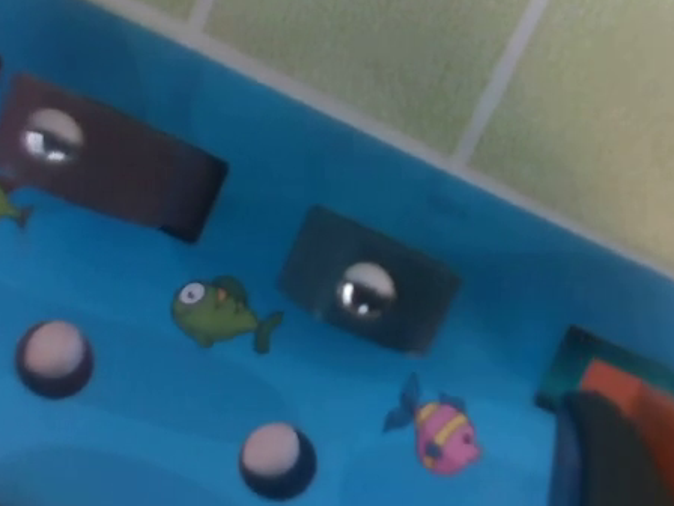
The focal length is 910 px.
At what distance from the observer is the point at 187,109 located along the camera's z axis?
0.139 meters

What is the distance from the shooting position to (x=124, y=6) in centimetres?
15.2

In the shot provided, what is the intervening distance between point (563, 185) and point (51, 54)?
0.277ft

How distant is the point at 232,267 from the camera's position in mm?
142

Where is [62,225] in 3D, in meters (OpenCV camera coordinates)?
(-0.042, -0.004, 0.142)

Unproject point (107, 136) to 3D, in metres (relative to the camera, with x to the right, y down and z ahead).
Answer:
(-0.027, -0.014, 0.109)

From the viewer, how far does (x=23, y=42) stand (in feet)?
0.457

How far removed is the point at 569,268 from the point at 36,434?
8.8cm

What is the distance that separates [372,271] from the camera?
0.109m

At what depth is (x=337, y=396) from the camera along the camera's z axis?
14.4cm

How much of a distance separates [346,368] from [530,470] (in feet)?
0.110

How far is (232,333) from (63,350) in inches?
1.04

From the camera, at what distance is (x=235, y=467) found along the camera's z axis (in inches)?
5.70

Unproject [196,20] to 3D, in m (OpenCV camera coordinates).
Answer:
(-0.023, -0.038, 0.151)

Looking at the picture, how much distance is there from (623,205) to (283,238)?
0.059 metres

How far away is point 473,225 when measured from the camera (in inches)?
5.58

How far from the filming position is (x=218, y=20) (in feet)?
0.495
